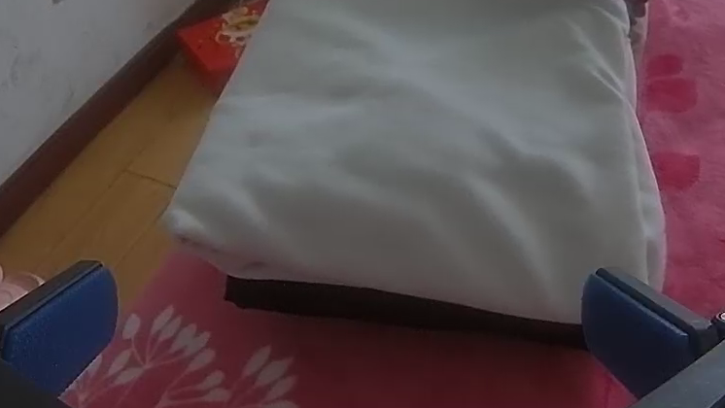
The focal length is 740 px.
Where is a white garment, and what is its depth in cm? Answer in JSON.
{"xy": [424, 124], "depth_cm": 37.9}
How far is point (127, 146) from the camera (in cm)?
127.6
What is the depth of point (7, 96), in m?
1.111
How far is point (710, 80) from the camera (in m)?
0.579
